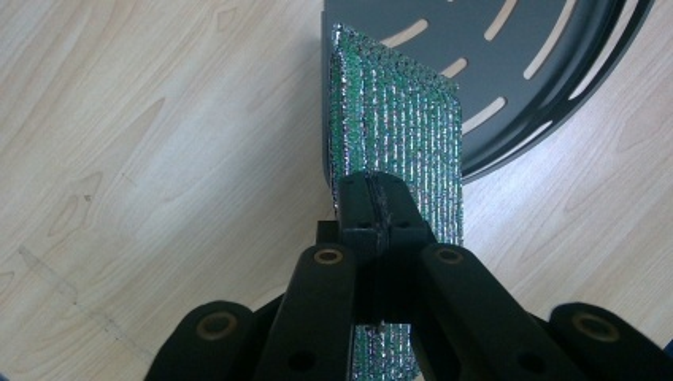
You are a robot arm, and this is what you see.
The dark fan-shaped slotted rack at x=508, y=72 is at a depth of 24.9 centimeters.
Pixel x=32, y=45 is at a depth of 25.0 centimeters.
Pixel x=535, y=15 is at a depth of 24.8 centimeters.
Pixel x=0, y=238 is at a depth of 25.4 centimeters.
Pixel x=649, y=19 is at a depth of 25.0 centimeters.
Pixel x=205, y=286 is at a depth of 25.5 centimeters.
